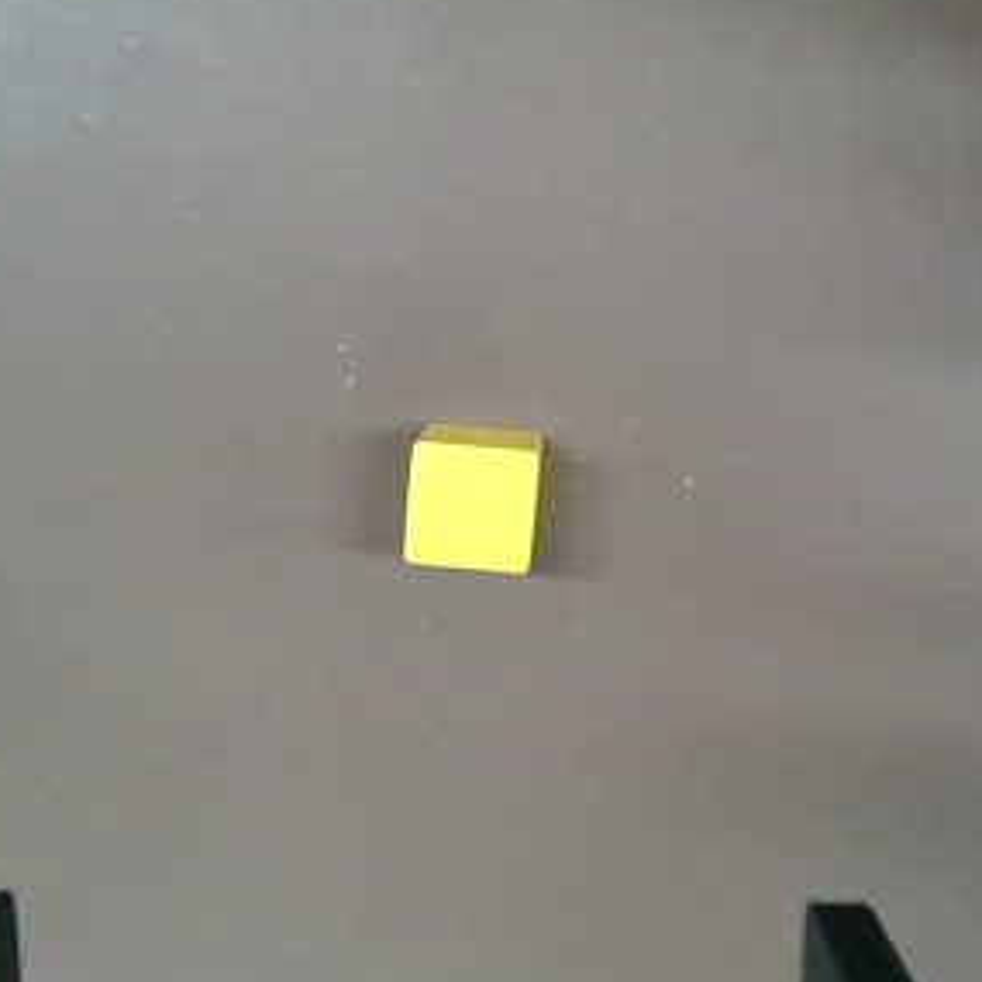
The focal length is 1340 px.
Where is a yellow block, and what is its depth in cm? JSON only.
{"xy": [477, 477], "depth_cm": 52.2}
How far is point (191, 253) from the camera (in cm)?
56.3
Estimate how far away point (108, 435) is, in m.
0.579
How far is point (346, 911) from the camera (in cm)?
61.2
